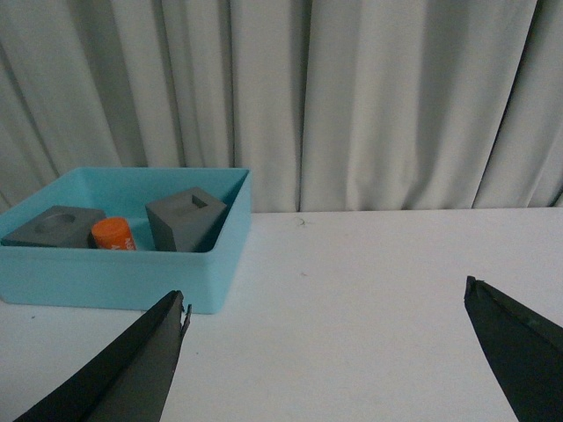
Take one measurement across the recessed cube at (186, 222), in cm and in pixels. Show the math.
Real span: about 11.2 cm
Endpoints: (152, 231), (222, 213)
Span in pixels = sqrt((222 - 152)^2 + (231 - 213)^2) = 72 px
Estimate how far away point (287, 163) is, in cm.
61.0
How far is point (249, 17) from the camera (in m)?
0.472
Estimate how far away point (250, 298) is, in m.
0.472
